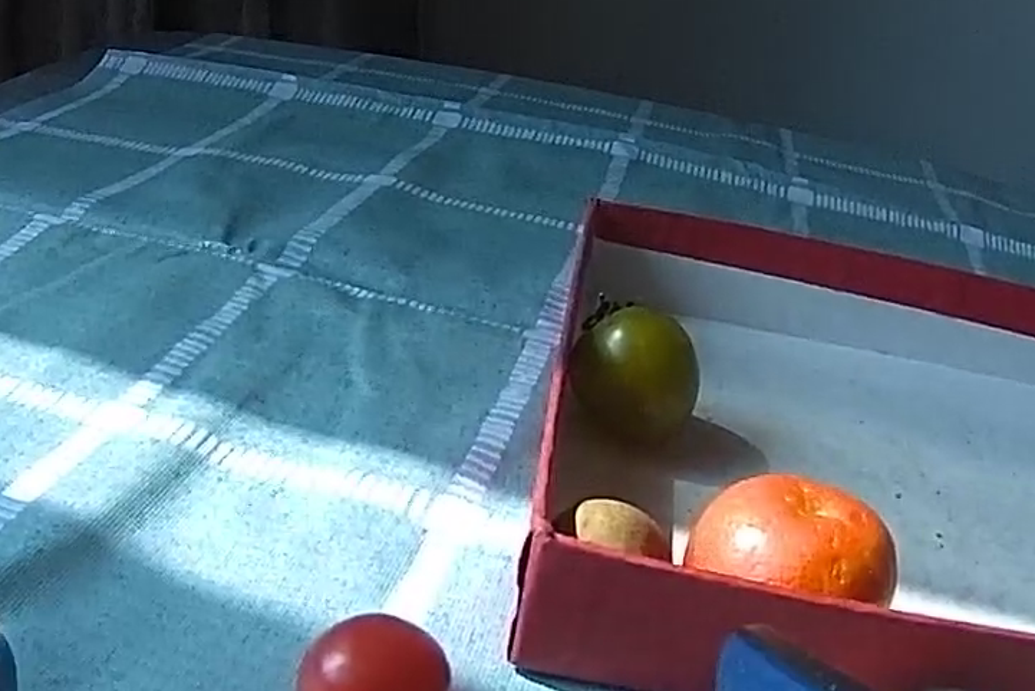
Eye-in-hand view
Measured side to side, is the green tomato @ x=630, y=359 larger than 3 in?
No.
Of the two, the red cherry tomato @ x=376, y=677 and the green tomato @ x=630, y=359, which is closest to the camera?
The red cherry tomato.
